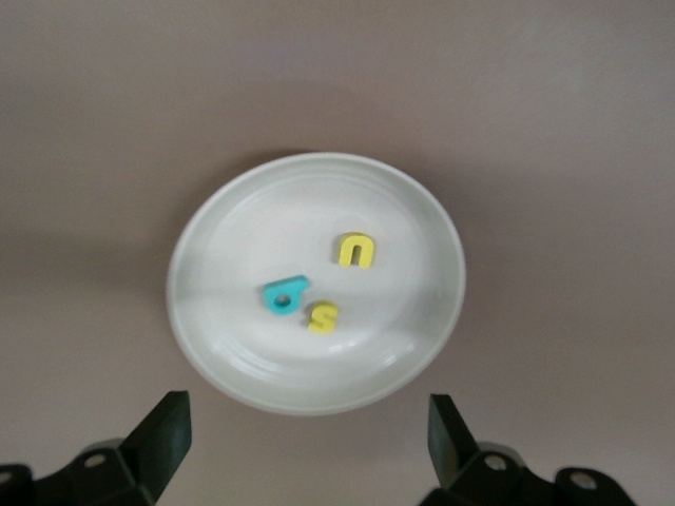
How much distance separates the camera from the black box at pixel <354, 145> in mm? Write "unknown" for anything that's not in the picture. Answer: unknown
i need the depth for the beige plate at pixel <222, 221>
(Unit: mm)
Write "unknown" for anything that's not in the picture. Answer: 257
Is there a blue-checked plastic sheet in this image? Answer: No.
